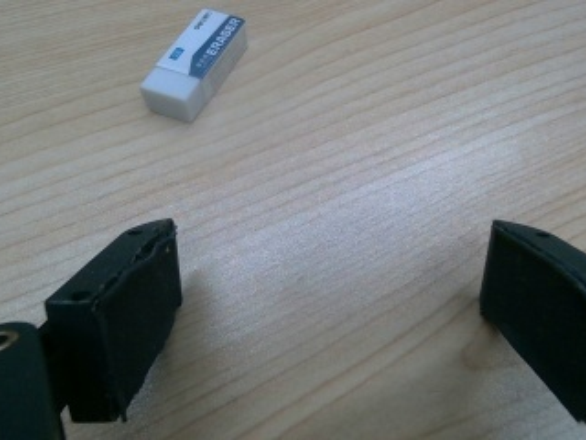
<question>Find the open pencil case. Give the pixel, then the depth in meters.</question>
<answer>I can't tell, because I don't see any open pencil case.</answer>
